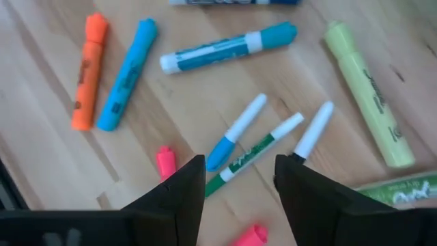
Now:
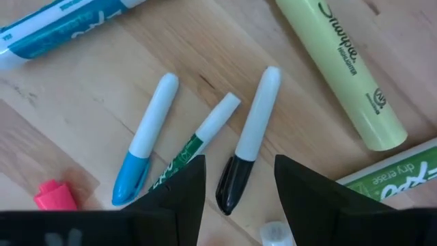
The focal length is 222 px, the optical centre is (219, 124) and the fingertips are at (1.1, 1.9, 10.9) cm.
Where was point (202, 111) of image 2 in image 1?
[275, 121]
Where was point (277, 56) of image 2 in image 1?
[332, 95]
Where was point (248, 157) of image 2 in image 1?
[303, 156]
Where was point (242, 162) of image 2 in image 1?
[297, 158]
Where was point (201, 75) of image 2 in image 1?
[281, 99]
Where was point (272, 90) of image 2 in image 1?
[325, 115]
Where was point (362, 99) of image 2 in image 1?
[385, 130]
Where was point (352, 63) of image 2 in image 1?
[381, 107]
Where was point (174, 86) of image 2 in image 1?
[264, 102]
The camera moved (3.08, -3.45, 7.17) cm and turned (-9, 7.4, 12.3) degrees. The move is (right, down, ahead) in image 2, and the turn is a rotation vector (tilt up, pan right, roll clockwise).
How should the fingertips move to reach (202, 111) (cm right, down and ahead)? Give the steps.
Same point in image 1: (275, 121)
Lens distortion: small
Corrected for the turn = (275, 121) rotated by (9, -7.4, -12.3) degrees = (241, 78)
Disparity in x = 241 - 202 = 39 px
Pixels from centre = 241 - 219 = 22 px
Depth = (focal length * move right - pixels from centre * move ahead) / disparity = (222 * 3.08 - 22 * 7.17) / 39 = (683.76 - 157.74) / 39 = 526.02 / 39 = 13.5 cm
Right of the camera = (x - centre x) * depth / focal length = (202 - 219) * 13.5 / 222 = -1.0 cm
Down from the camera = (y - centre y) * depth / focal length = (111 - 124) * 13.5 / 222 = -0.8 cm
From the fingertips = (right, down, depth) - fingertips = (-1.0, -0.8, 13.5) - (1.1, 1.9, 10.9) = (-2.1, -2.7, 2.6) cm
Would the fingertips close on that exact spot? no
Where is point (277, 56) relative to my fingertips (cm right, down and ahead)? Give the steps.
Same point in image 1: (332, 95)
Lens distortion: small
Corrected for the turn = (332, 95) rotated by (9, -7.4, -12.3) degrees = (290, 41)
Disparity in y = 41 - 56 = -15 px
Pixels from centre = 41 - 124 = -83 px
Depth = (focal length * move down - pixels from centre * move ahead) / disparity = (222 * (-3.45) - (-83) * 7.17) / (-15) = (-765.9 - (-595.11)) / (-15) = -170.79 / (-15) = 11.4 cm
Right of the camera = (x - centre x) * depth / focal length = (277 - 219) * 11.4 / 222 = 3.0 cm
Down from the camera = (y - centre y) * depth / focal length = (56 - 124) * 11.4 / 222 = -3.5 cm
From the fingertips = (right, down, depth) - fingertips = (3.0, -3.5, 11.4) - (1.1, 1.9, 10.9) = (1.9, -5.4, 0.5) cm
Would the fingertips close on that exact spot? no
